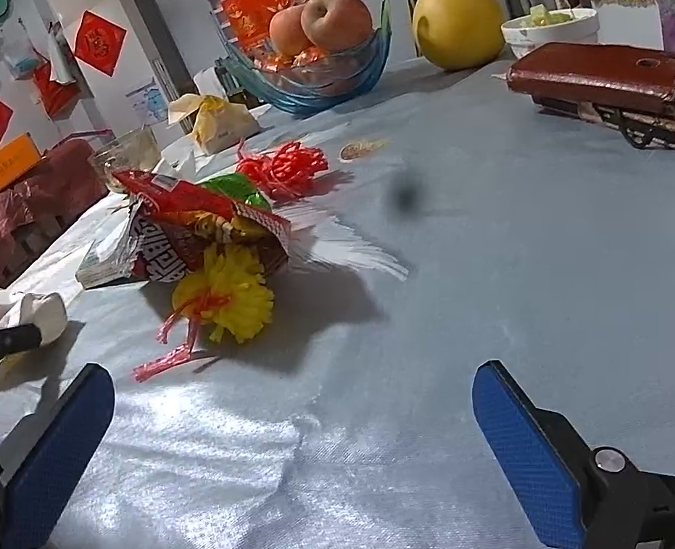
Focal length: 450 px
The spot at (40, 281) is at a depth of 430 mm.
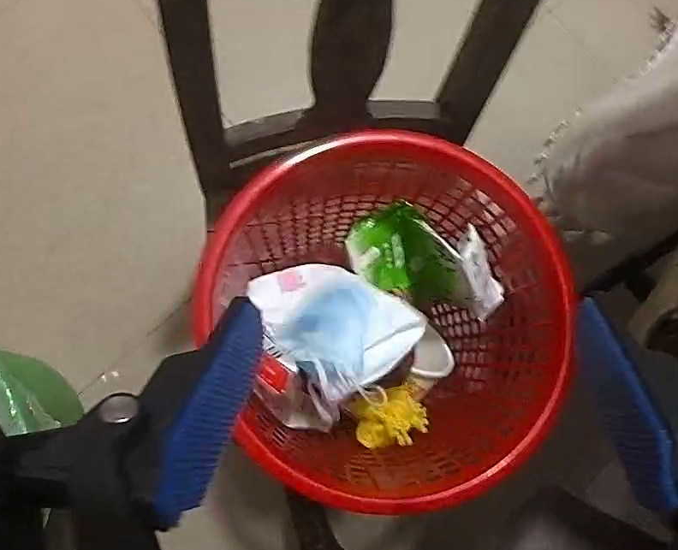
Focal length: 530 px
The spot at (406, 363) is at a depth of 327 mm.
